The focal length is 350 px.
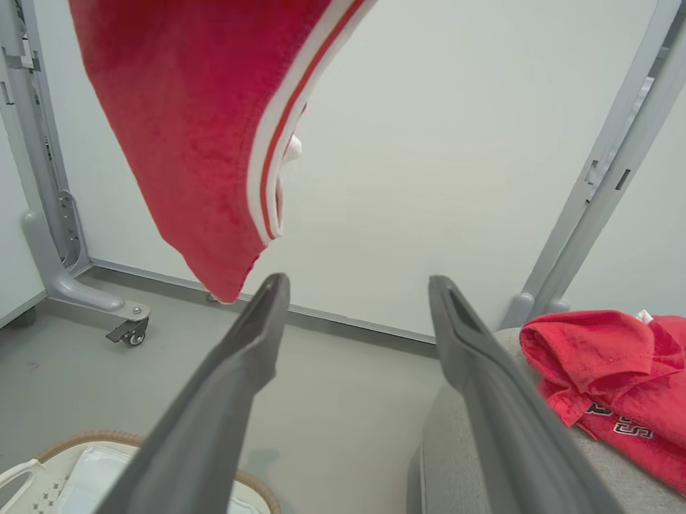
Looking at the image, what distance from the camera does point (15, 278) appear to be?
0.616m

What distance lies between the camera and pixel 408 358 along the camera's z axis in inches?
31.68

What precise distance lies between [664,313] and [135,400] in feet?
3.271

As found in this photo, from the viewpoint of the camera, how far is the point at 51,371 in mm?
632

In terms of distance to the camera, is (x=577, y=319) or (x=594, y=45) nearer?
(x=577, y=319)

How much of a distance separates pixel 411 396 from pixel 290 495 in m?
0.300

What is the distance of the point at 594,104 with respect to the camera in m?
0.516

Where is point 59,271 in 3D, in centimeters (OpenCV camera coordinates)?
(-55.7, 2.9, 67.7)

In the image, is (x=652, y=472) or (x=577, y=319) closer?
(x=652, y=472)

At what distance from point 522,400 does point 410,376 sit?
73.7 cm

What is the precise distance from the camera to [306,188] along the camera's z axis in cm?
64.8

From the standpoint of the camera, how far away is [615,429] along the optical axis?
0.266m

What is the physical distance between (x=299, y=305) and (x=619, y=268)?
629 millimetres

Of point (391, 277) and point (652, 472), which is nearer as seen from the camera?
point (652, 472)

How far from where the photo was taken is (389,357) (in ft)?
2.609

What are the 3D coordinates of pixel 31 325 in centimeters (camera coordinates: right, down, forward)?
(-65.1, 14.3, 71.4)

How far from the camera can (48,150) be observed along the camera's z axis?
2.177 ft

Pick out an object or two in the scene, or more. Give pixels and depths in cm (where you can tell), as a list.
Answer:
- basket (82, 437): 39.9 cm
- red garment (190, 106)
- seat (453, 442): 38.1 cm
